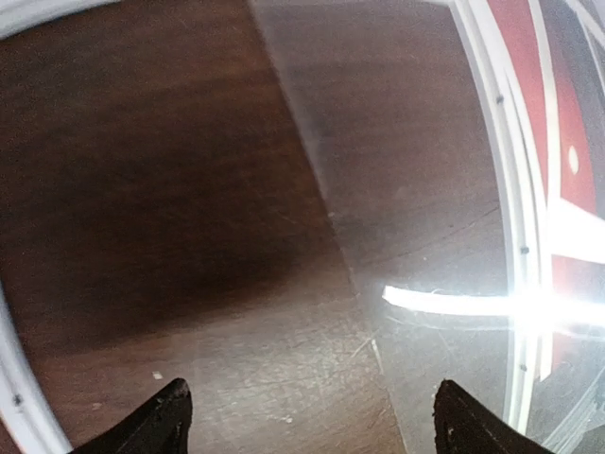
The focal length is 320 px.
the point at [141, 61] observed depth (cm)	11.8
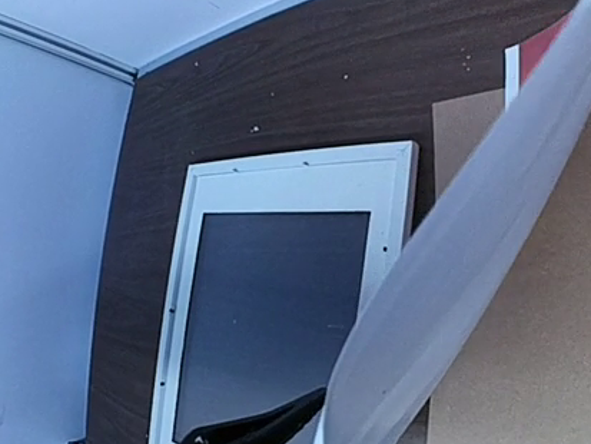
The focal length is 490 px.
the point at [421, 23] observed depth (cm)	46.9
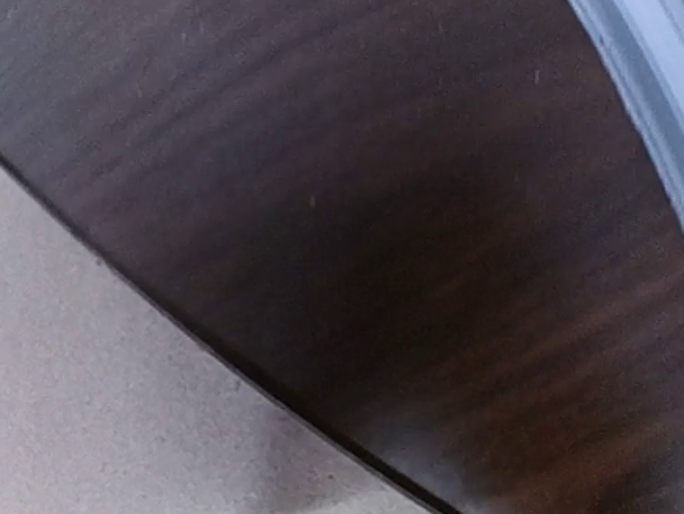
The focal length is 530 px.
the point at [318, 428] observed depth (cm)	9.8
